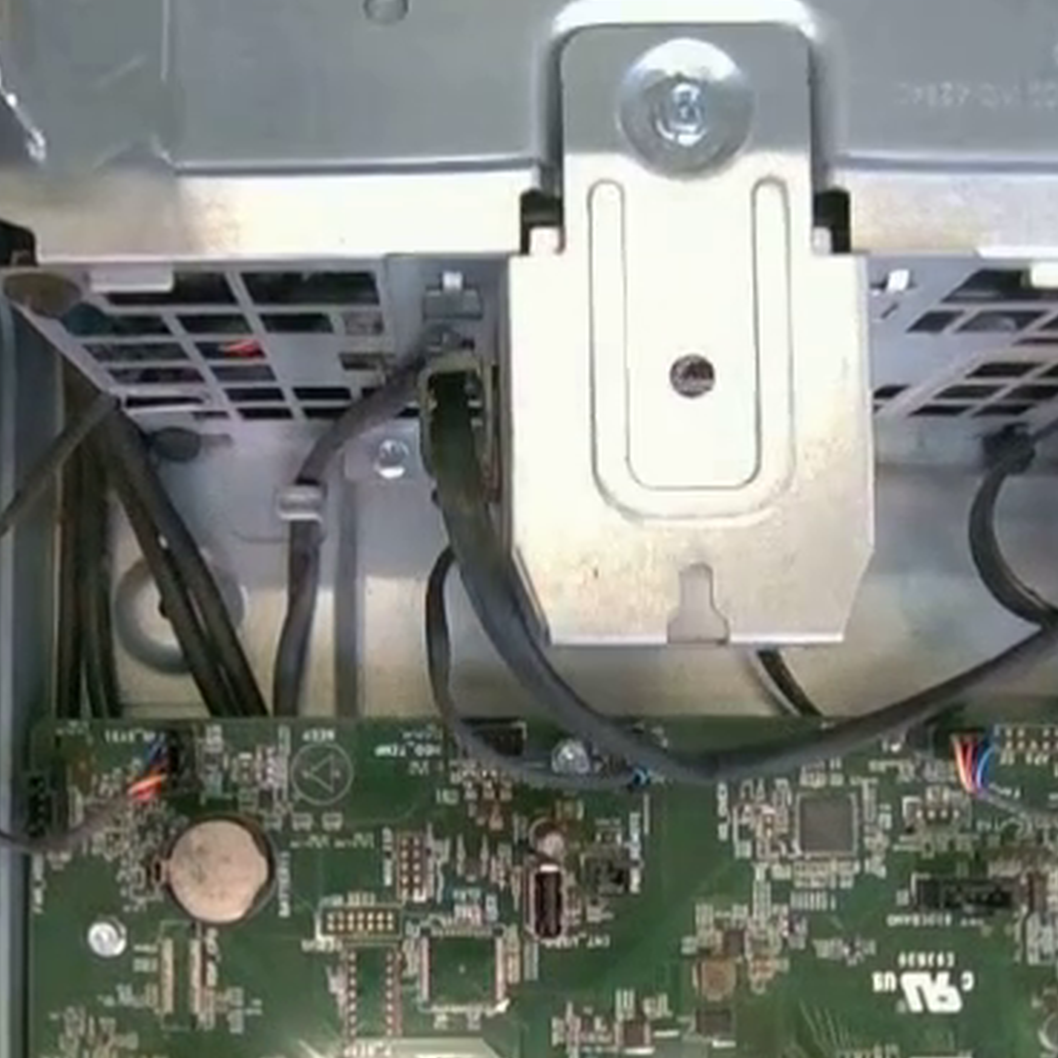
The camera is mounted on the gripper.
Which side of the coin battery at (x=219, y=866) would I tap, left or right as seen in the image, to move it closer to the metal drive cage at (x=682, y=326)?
left

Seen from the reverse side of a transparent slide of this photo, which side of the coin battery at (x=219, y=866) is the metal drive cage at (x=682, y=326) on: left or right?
left

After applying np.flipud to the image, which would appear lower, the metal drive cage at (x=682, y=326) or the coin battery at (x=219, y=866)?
the metal drive cage

